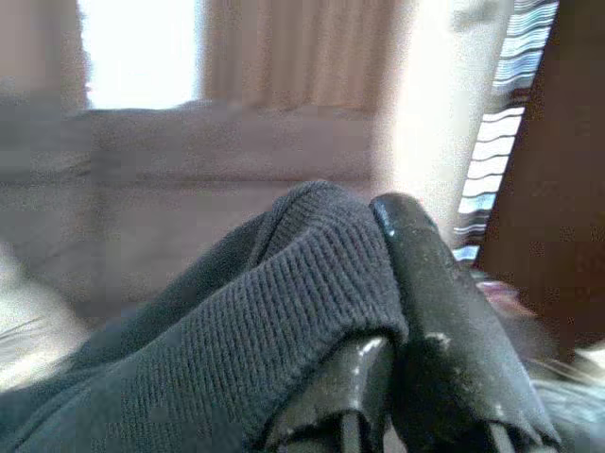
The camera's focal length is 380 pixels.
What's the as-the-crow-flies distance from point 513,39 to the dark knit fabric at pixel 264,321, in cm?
150.6 cm

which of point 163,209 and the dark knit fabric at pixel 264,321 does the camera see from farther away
point 163,209

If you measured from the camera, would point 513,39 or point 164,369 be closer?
point 164,369

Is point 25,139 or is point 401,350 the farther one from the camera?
point 25,139

